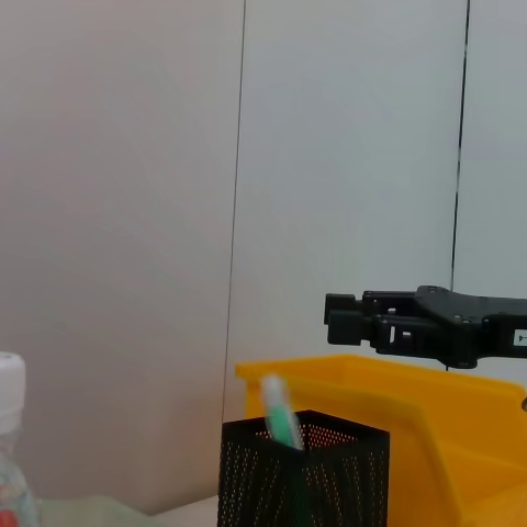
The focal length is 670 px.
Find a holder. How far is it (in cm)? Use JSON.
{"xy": [302, 475], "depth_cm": 34.0}
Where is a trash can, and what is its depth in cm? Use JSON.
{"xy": [466, 440], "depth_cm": 53.4}
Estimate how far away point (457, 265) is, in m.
0.898
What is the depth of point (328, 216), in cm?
70.2
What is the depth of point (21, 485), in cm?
17.0
